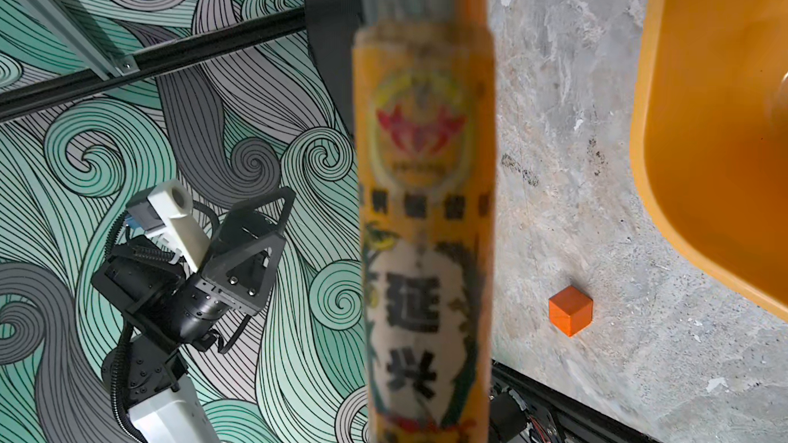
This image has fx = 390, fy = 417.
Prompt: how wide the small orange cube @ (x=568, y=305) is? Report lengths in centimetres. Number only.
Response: 4.0

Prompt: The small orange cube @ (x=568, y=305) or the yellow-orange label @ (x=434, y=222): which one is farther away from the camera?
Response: small orange cube

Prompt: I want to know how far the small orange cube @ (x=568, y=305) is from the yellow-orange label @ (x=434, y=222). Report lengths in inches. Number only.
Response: 13.5

